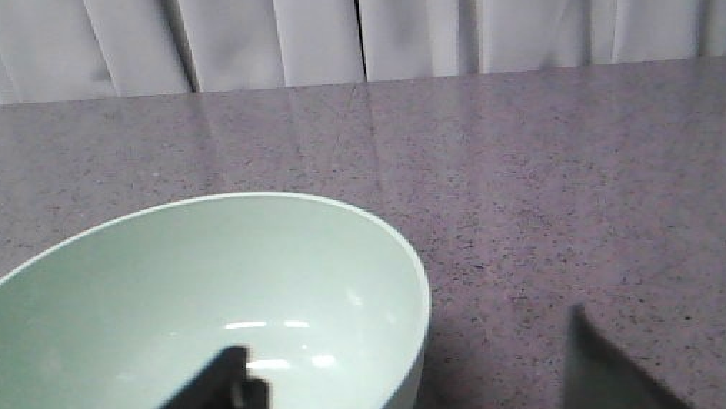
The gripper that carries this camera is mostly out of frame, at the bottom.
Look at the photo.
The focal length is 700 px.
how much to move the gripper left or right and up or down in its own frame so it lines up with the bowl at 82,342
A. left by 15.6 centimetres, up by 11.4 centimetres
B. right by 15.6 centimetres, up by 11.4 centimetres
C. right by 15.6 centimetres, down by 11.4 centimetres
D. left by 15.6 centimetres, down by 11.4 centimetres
D.
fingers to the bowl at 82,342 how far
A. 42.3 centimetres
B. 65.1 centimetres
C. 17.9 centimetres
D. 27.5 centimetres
D.
